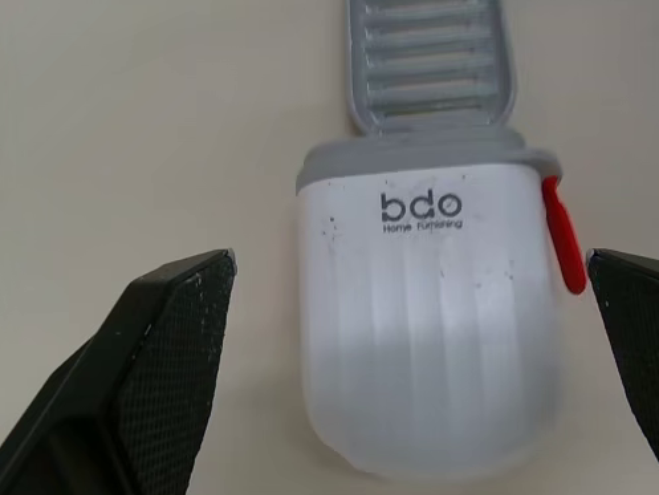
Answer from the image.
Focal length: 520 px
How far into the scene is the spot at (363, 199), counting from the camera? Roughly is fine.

122 millimetres

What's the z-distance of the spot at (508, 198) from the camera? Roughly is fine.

117 millimetres

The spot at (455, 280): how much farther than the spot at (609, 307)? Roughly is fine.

22 millimetres

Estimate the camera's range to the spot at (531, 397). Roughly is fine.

105 millimetres

